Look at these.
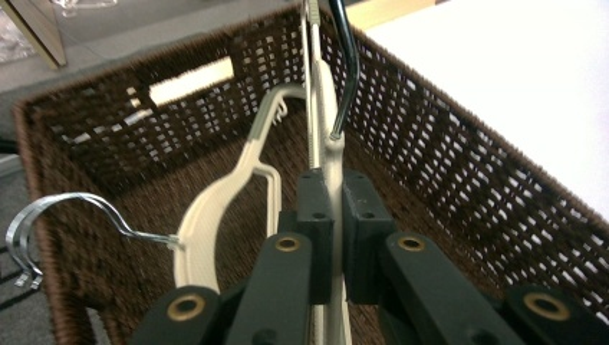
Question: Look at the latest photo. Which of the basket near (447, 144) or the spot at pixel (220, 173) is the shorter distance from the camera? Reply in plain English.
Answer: The nearer one is the basket near (447, 144).

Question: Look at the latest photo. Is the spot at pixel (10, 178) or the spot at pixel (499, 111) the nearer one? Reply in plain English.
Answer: The spot at pixel (499, 111) is closest.

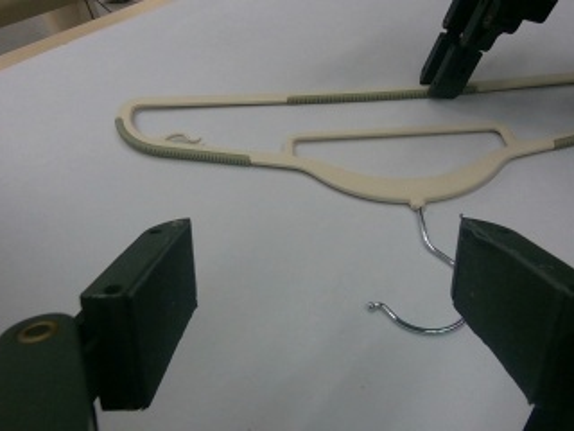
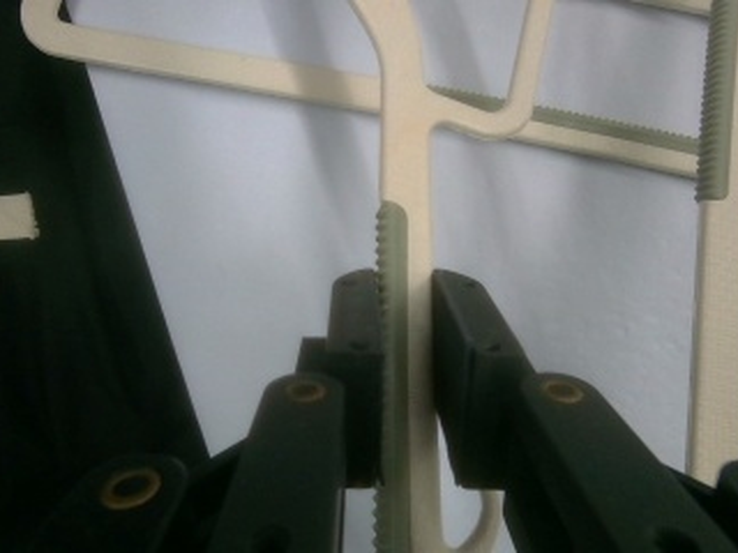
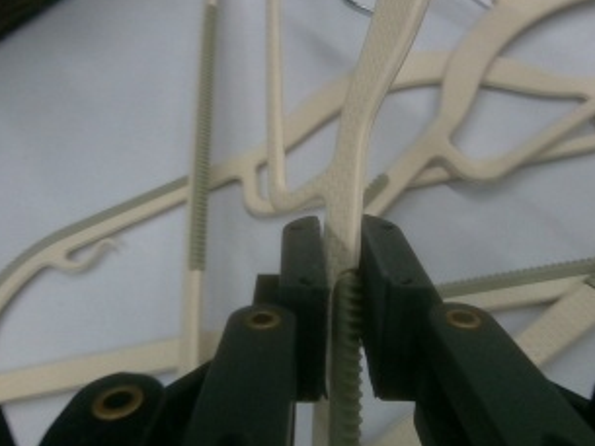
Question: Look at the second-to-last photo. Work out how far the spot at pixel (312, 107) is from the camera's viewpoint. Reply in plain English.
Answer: About 17.2 centimeters from the camera.

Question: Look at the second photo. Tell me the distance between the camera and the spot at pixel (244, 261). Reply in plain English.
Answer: The camera is 21.4 centimeters from the spot at pixel (244, 261).

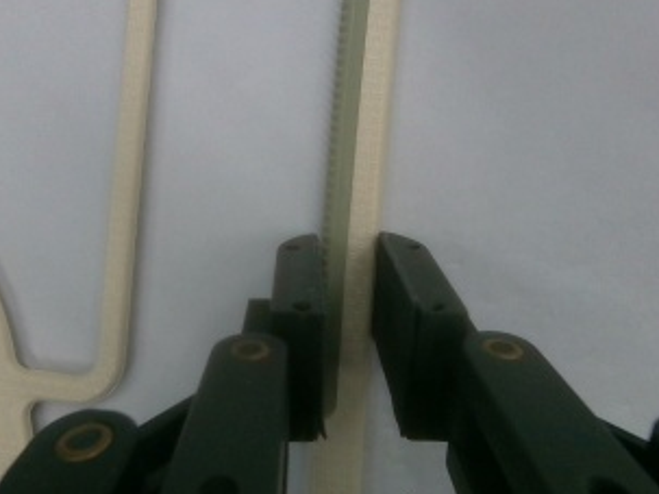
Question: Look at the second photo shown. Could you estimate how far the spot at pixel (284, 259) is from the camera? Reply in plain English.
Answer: I'd estimate 21.3 centimeters.

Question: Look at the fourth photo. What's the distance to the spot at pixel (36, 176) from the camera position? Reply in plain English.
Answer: Close to 22.0 centimeters.

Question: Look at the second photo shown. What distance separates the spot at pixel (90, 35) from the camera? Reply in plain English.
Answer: 42.1 centimeters.

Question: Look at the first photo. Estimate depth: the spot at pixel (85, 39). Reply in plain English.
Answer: 140.5 centimeters.

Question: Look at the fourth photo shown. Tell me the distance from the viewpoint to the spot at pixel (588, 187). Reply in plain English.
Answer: I'd say 16.4 centimeters.

